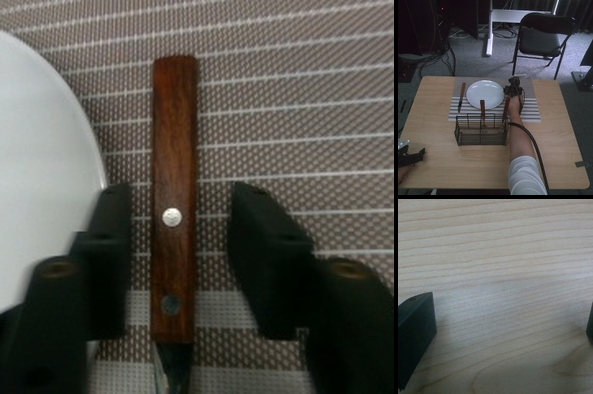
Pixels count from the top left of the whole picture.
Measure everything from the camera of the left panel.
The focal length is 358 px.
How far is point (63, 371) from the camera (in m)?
0.048
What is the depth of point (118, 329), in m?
0.079
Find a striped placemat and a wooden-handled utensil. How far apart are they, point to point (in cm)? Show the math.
Striped placemat: pixel (357, 99), depth ≈ 12.2 cm
Wooden-handled utensil: pixel (174, 197), depth ≈ 11.8 cm
Offset in the image plane ≈ 7.1 cm
Depth offset = 12.2 - 11.8 = 0.4 cm
Straight-line distance = √(offset in the image plane² + depth offset²) = √(7.1² + 0.4²) = 7.1 cm
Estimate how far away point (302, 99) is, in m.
0.126
